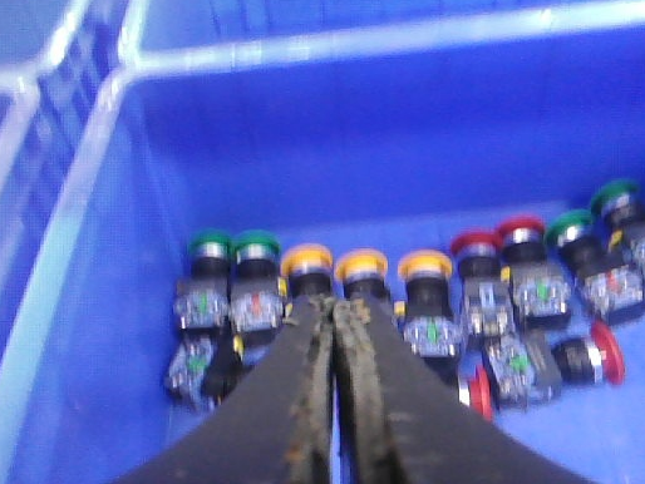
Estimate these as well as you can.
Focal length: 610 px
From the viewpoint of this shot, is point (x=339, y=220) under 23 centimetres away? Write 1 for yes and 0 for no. 0
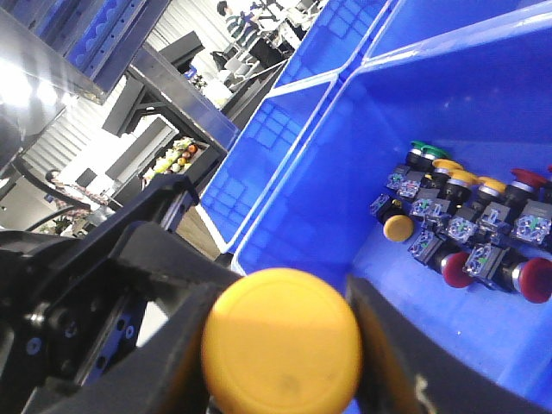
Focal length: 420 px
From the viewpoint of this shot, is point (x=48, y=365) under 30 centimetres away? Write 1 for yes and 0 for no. 1
